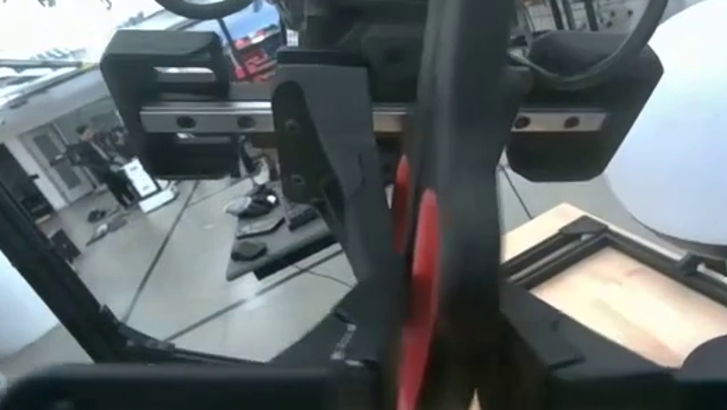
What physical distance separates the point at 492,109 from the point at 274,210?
1.358 m

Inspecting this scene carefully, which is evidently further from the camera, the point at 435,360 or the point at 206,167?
the point at 206,167

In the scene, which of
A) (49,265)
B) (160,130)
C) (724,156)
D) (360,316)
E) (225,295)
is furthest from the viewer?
(225,295)

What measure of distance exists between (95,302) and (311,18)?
570 millimetres

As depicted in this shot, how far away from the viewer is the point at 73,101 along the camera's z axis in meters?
4.327

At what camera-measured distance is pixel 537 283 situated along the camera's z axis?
28.96 inches

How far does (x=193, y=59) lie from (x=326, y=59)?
1.69 inches

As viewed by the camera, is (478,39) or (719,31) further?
(719,31)

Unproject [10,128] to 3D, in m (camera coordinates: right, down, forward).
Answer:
(-3.127, -0.686, 4.149)

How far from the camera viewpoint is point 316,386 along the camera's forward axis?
0.036 meters

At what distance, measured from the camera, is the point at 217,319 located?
9.845 feet

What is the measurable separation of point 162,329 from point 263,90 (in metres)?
3.425

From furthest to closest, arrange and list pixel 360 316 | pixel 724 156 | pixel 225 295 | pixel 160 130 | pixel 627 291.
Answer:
pixel 225 295 > pixel 627 291 > pixel 724 156 > pixel 160 130 > pixel 360 316

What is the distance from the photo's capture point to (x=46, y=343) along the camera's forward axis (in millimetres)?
3715

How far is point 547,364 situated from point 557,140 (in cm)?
14.6

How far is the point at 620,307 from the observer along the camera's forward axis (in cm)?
62.0

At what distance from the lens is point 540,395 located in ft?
0.204

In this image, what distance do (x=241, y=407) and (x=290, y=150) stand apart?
0.417 ft

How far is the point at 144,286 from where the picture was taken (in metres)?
4.075

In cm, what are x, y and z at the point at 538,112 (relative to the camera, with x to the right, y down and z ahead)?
(6.5, -3.4, 16.4)

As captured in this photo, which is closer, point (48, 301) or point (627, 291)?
point (48, 301)

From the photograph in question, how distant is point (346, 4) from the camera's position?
0.526 ft

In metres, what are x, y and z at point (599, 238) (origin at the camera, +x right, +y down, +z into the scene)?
(0.397, 0.056, 0.741)
